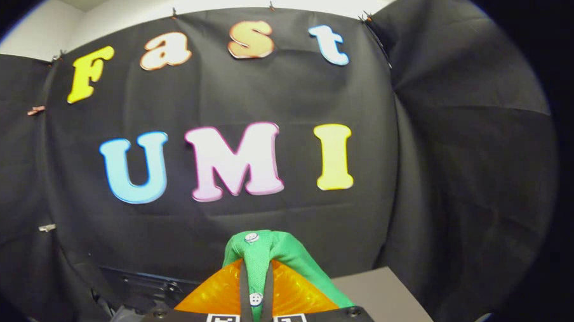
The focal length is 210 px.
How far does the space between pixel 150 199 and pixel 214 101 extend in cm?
50.1

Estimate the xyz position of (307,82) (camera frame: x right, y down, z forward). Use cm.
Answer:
(8.9, -37.0, 79.4)

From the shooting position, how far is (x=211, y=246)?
0.712m

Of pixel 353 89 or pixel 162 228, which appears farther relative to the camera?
pixel 353 89

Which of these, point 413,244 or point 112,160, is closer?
point 112,160

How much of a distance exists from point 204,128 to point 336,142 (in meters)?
0.513

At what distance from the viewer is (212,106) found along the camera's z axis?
711 millimetres

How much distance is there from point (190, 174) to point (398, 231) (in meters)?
0.931

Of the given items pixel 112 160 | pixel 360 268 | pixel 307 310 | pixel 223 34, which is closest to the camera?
pixel 307 310

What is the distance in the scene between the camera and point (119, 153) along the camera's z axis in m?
0.620

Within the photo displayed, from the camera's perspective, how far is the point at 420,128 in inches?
28.98

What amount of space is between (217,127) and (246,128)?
105 mm

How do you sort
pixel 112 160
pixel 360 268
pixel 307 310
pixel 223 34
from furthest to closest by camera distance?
pixel 360 268, pixel 223 34, pixel 112 160, pixel 307 310

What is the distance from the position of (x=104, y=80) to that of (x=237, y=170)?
78.7 centimetres

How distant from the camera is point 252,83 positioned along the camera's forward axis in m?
0.745

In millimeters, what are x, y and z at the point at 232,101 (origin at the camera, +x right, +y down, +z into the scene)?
(-196, -257, 729)

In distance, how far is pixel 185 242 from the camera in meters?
0.687

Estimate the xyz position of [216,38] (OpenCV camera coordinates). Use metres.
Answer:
(-0.276, -0.609, 0.705)

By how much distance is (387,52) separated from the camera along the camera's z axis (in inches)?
32.73

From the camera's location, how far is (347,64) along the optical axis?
843 millimetres

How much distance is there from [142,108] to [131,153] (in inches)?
8.34

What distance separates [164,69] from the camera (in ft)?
2.165

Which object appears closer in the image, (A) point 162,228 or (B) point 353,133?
(A) point 162,228
